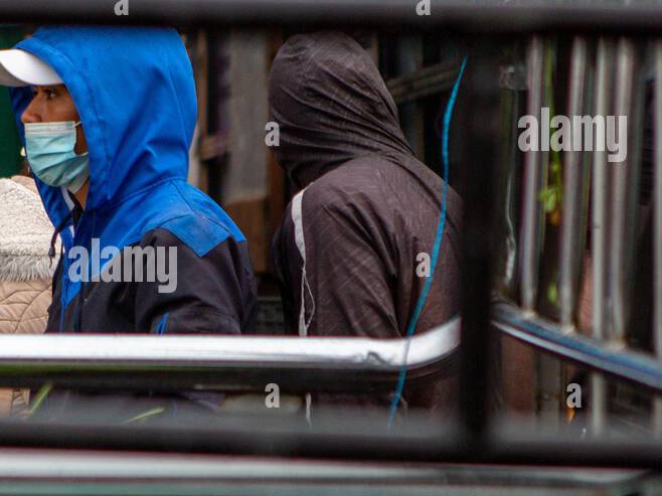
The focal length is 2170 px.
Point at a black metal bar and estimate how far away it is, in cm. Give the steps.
Location: (475, 237)
Edges: (475, 445), (483, 41)
Size in pixels = sqrt((483 - 475)^2 + (445 - 41)^2) = 404 px
Real size ≈ 46.8 cm
Depth = focal length * real size / size in pixels = 2170 * 46.8 / 404 = 251.4 cm
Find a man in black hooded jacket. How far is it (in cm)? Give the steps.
Location: (354, 204)
Edges: (315, 34), (411, 403)
Size in pixels = sqrt((411 - 315)^2 + (403 - 34)^2) = 381 px
Real size ≈ 74.0 cm
Depth = focal length * real size / size in pixels = 2170 * 74.0 / 381 = 421.5 cm
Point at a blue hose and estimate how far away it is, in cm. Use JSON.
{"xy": [445, 168], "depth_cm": 345.5}
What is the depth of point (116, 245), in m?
3.957
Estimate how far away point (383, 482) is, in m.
2.664
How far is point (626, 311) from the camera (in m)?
3.086
